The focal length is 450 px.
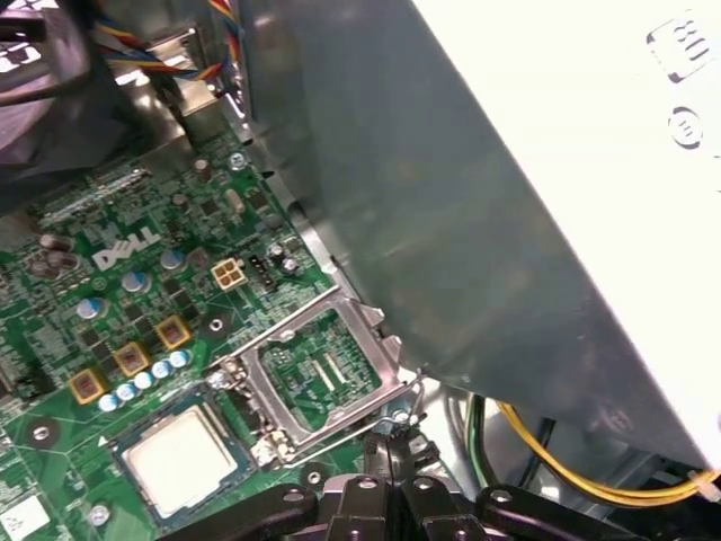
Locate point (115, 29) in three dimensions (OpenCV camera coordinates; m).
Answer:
(-0.074, -0.075, 0.134)

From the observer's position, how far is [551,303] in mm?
71

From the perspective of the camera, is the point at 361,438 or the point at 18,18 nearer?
the point at 18,18

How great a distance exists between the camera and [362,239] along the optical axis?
0.15 m

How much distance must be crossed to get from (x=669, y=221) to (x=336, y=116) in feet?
0.24

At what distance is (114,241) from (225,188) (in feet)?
0.16

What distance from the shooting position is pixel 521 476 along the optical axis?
0.21 m

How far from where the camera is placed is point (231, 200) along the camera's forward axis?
0.19 m

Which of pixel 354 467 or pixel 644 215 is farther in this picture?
pixel 354 467

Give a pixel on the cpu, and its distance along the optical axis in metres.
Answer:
(180, 458), 0.171 metres

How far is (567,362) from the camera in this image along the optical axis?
0.08 m

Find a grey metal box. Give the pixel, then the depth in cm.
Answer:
[451,203], 8.2 cm

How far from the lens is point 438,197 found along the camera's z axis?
0.09m

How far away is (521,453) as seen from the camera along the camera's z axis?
21.2cm

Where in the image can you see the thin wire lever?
[361,429]

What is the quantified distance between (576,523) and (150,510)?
0.497 ft

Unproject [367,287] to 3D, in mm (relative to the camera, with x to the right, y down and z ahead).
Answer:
(4, 5, 182)

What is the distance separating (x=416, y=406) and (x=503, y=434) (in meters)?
0.05

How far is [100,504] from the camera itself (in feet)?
0.55

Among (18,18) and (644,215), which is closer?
(644,215)

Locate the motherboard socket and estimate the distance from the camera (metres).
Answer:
[251,435], 0.180 metres
